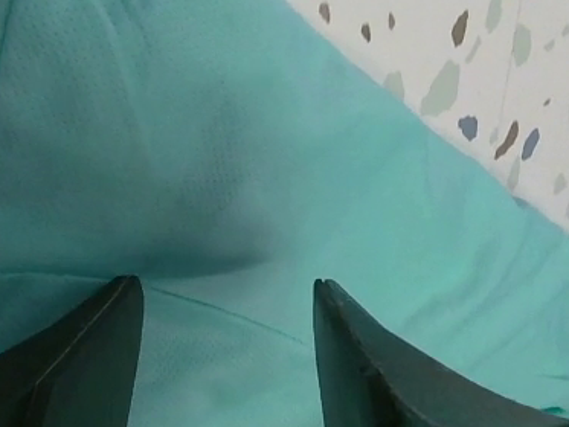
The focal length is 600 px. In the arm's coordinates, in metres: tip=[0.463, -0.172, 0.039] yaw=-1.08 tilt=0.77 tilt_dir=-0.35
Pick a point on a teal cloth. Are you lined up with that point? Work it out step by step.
Teal cloth: pixel (67, 98)
Spot straight below the gripper: (180, 256)
Error right in the image ~ -0.028 m
Error up in the image ~ 0.048 m
Image right, in the arm's axes = (cos(yaw), sin(yaw)) = (cos(-1.08), sin(-1.08)) = (0.471, -0.882)
Image up, in the arm's axes = (-sin(yaw), cos(yaw)) = (0.882, 0.471)
Move = error right * image right + error up * image up = -0.028 * (0.471, -0.882) + 0.048 * (0.882, 0.471) = (0.029, 0.047) m
New position = tip + move = (0.463, -0.172) + (0.029, 0.047) = (0.492, -0.125) m
Length of the move = sqrt(0.029**2 + 0.047**2) = 0.055 m
Lined up (within 0.02 m)? 0.055 >= 0.02, so no
